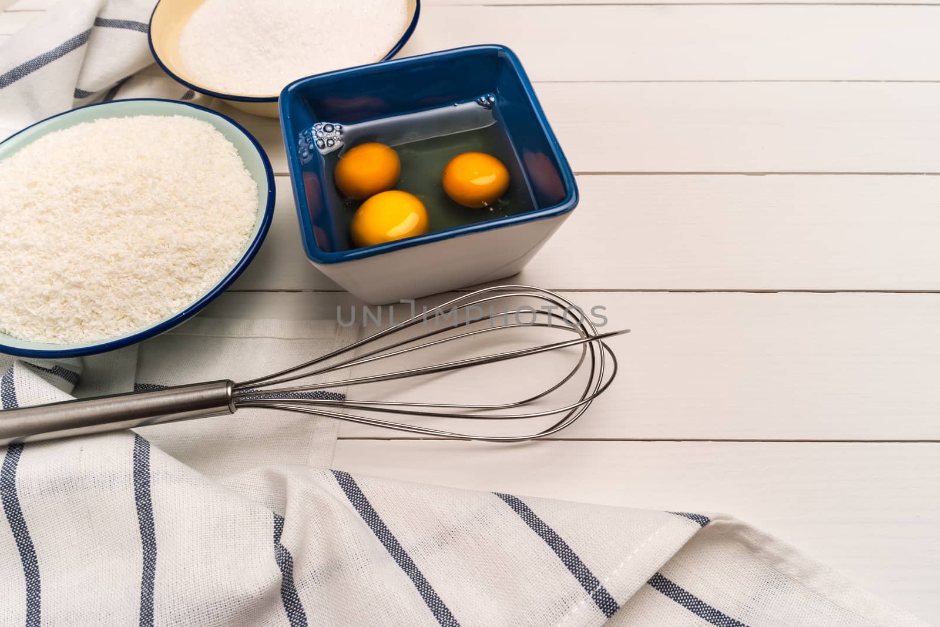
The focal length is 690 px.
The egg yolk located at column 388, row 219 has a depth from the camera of 34.1 centimetres.
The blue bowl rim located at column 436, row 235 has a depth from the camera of 30.3 centimetres.
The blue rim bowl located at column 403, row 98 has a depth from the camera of 39.6 centimetres.
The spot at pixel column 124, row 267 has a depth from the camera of 33.0 centimetres.
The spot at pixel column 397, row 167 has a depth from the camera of 37.9 centimetres.
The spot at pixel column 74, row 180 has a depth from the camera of 34.7 centimetres.
